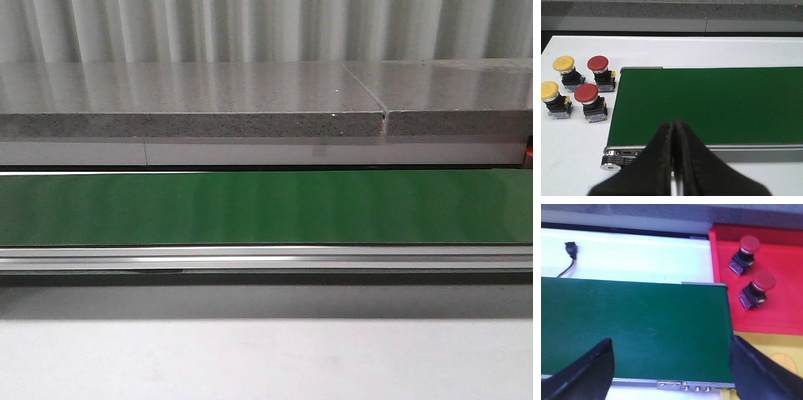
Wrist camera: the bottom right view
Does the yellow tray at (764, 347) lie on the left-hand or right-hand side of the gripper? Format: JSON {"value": "right"}
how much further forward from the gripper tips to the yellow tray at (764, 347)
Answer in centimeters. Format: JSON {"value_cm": 20.8}
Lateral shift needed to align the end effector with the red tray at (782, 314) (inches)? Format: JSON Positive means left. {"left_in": -8.4}
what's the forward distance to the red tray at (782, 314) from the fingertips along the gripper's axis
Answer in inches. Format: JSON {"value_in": 10.3}
